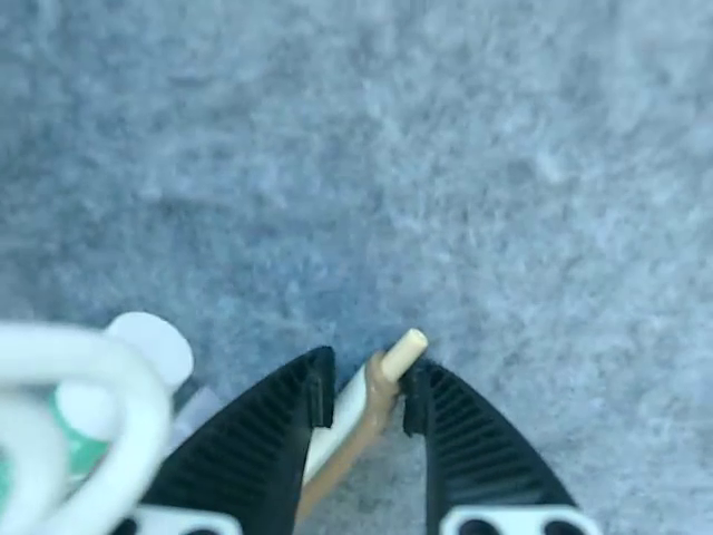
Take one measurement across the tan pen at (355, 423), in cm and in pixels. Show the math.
True span ≈ 1.1 cm
Edge pixels: (334, 408), (375, 437)
Span in the image = √((375 − 334)² + (437 − 408)²) = 50 px
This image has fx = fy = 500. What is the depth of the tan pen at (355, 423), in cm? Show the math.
Depth = focal length × true span ÷ span in the image = 500 × 1.1 ÷ 50 = 11.0 cm
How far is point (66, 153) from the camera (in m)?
0.106
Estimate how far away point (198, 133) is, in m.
0.103
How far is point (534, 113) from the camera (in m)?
0.099
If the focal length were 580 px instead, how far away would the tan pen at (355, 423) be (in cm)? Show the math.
Depth = focal length × true span ÷ span in the image = 580 × 1.1 ÷ 50 = 12.8 cm
